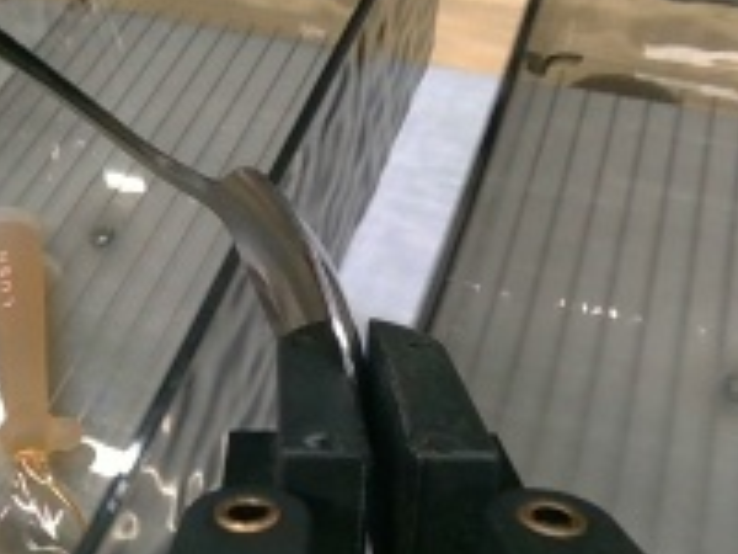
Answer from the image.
between pixel column 167, row 474 and pixel column 241, row 101 which is further from camera
Return JSON.
=> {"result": "pixel column 241, row 101"}
Along the viewing direction, how far away is pixel column 544, row 134 (cm)? Return JSON.
=> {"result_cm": 28.2}
Find the distance between pixel column 167, row 286 and the camera. Use cm. Return JSON.
=> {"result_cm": 24.0}
does the camera sit more than 11 cm from pixel column 492, row 204
Return JSON.
=> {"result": true}
